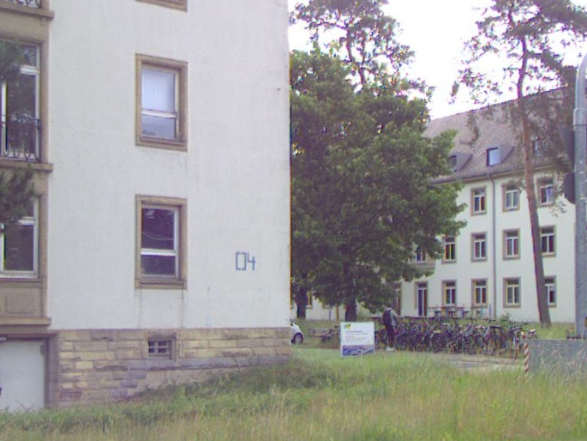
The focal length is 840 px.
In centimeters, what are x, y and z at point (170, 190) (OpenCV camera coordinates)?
(-318, -76, 2164)

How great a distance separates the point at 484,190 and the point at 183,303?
50.7 meters

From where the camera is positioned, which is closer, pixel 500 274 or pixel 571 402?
pixel 571 402

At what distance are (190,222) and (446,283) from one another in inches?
2051

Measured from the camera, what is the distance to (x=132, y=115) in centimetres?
2103

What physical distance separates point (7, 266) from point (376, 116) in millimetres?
22844

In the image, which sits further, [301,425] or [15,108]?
[15,108]

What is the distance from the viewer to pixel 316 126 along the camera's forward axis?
37238 millimetres

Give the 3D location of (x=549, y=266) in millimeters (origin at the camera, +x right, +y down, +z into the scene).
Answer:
(18107, 3320, 64223)

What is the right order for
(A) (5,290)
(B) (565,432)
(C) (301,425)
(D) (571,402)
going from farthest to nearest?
(A) (5,290), (D) (571,402), (B) (565,432), (C) (301,425)

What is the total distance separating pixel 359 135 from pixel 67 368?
20441 mm

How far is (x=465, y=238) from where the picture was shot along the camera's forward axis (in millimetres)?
70188

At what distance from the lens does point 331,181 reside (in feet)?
127

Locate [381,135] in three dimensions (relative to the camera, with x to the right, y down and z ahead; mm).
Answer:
(3486, -3342, 36189)

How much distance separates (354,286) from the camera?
3775 cm

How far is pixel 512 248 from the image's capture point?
66850mm

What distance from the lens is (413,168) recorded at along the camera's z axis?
36560mm

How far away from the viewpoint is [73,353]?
63.9ft

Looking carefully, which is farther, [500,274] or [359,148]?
[500,274]

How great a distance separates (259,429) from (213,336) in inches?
563

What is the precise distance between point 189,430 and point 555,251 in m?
59.1

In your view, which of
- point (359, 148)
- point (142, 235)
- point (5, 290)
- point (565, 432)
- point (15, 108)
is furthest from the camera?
point (359, 148)

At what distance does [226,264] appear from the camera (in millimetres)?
22580
